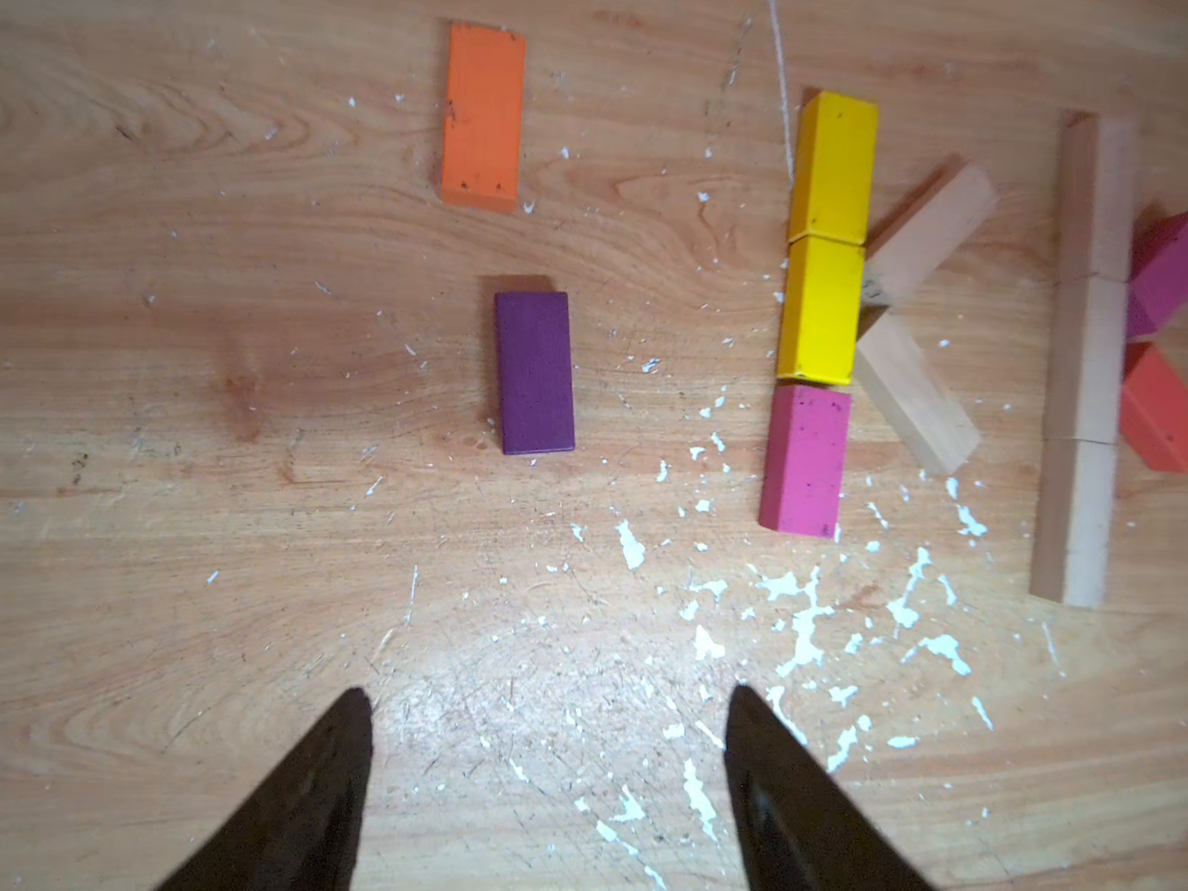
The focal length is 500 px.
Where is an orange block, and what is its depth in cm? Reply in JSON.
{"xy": [482, 116], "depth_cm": 19.2}
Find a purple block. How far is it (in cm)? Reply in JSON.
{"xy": [534, 373], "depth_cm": 19.4}
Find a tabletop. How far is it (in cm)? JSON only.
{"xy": [59, 309], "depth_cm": 18.0}
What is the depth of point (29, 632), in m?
0.178
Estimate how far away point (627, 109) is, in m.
0.216
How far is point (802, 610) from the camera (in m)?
0.231
